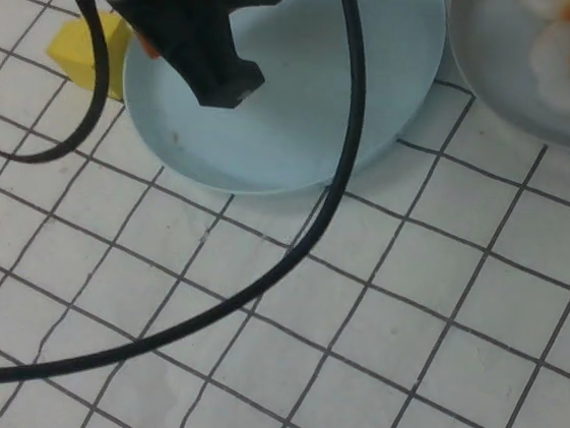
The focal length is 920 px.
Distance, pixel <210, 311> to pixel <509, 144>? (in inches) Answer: 6.9
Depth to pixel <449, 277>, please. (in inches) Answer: 17.7
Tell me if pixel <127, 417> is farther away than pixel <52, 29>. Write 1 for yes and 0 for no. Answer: 0
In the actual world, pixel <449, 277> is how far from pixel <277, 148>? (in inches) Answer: 5.0
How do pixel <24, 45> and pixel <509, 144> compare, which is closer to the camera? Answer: pixel <509, 144>
